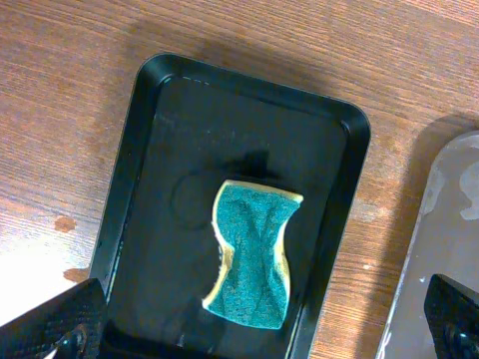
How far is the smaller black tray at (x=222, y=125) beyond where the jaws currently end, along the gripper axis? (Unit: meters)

0.214

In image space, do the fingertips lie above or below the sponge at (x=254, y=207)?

Below

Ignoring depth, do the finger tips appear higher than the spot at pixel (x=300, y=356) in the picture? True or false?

True

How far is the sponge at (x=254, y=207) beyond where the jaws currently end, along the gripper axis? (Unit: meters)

0.156

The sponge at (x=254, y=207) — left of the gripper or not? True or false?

True

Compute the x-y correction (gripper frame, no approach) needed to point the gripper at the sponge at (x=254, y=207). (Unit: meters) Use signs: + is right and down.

[-0.010, 0.063]

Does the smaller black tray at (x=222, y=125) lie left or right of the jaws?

left

